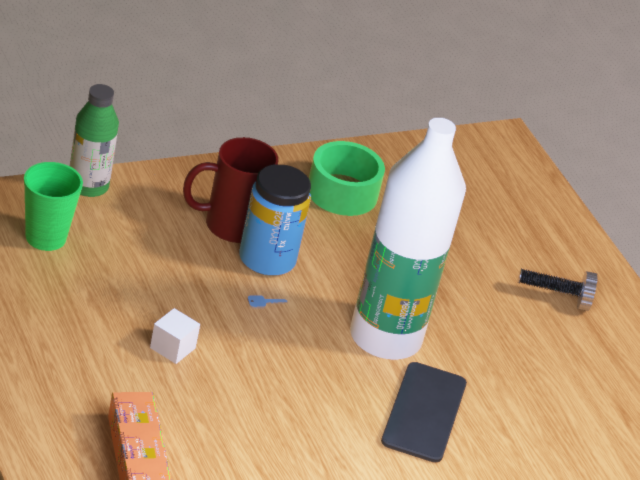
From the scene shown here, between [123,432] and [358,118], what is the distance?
76.36 inches

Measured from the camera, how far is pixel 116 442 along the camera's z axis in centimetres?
235.3

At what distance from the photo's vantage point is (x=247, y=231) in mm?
2613

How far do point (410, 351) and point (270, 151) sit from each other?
305mm

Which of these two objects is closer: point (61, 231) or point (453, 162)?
point (453, 162)

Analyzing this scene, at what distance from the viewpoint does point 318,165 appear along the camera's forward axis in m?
2.75

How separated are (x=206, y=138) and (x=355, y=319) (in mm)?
1548

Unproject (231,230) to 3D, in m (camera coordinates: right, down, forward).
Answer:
(-0.108, -0.012, 2.663)

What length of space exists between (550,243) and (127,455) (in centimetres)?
72.4

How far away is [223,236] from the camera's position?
8.766 feet

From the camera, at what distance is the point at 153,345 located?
8.190 ft

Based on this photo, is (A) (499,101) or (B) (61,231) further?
(A) (499,101)

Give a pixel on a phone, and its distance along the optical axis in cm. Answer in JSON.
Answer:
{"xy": [424, 412], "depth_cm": 248.9}

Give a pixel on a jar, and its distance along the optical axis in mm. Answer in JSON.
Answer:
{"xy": [275, 220], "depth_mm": 2577}

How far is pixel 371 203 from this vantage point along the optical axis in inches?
108.78

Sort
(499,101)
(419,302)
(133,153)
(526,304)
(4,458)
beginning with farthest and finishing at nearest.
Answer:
(499,101) → (133,153) → (526,304) → (419,302) → (4,458)

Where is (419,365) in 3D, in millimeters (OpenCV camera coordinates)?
(116, 146, 2550)

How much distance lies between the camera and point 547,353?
2.62 metres

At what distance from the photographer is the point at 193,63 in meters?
4.25
